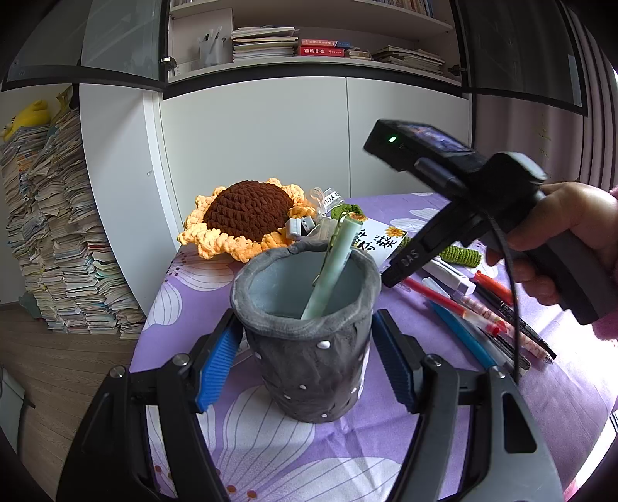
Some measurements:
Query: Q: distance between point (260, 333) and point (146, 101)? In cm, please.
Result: 63.7 cm
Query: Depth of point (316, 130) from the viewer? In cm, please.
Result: 58.6 cm
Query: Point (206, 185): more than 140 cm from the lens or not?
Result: No
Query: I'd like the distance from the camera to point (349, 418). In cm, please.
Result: 12.7 cm
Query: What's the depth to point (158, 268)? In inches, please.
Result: 23.8 in
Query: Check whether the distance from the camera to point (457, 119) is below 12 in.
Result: No
